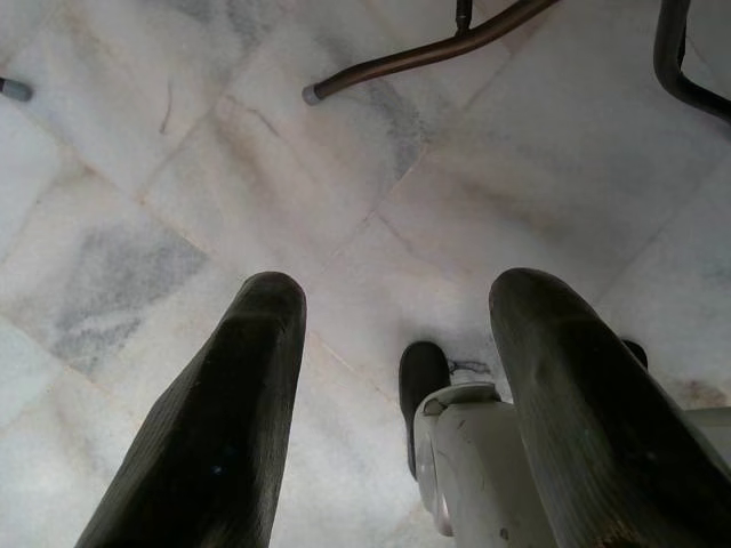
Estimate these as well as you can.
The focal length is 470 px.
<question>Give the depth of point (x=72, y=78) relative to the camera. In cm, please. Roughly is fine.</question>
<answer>About 68 cm</answer>
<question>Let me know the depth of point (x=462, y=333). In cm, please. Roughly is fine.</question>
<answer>About 65 cm</answer>
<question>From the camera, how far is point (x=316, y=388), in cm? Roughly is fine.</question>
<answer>About 65 cm</answer>
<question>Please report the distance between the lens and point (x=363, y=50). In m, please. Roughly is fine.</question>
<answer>About 0.67 m</answer>
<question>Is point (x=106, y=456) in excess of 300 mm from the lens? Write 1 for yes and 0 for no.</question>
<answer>1</answer>
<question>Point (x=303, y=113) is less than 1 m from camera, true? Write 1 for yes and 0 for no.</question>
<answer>1</answer>
